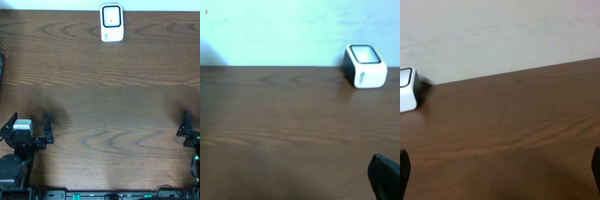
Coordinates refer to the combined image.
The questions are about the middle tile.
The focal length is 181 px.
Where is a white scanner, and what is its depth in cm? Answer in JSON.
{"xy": [366, 66], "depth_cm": 44.8}
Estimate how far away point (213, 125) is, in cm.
34.8
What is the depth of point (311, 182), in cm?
25.4
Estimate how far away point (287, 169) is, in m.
0.271
